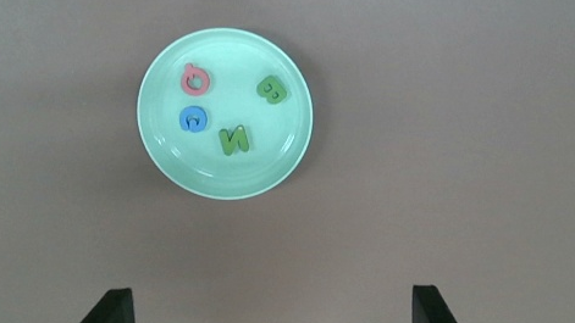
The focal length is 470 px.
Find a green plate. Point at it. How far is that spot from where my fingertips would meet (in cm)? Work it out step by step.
Where the fingertips would meet: pixel (273, 295), depth ≈ 16.4 cm
Green plate: pixel (224, 110), depth ≈ 55.4 cm
Ahead = object depth - fingertip depth = 55.4 - 16.4 = 39.0 cm
Right of the fingertips ≈ -8.3 cm
Down from the fingertips ≈ -7.6 cm
Distance = √(ahead² + right² + down²) = √(39.0² + (-8.3)² + (-7.6)²) = 40.6 cm
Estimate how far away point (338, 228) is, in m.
0.590
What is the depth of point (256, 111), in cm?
55.4
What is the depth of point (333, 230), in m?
0.591
